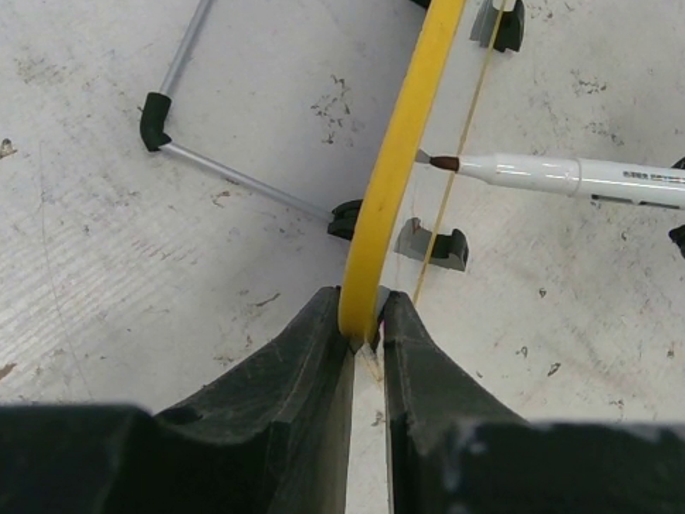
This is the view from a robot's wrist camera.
**how much do we shift the wrist sideways to center the fingers on the marker
(in mm)**
In the left-right direction, the marker is displaced from the claw by 58 millimetres to the right.

**Along the approach axis only, how far from the fingertips to the marker (mm)?**
Along where the gripper points, the separation between its tips and the marker is 20 millimetres.

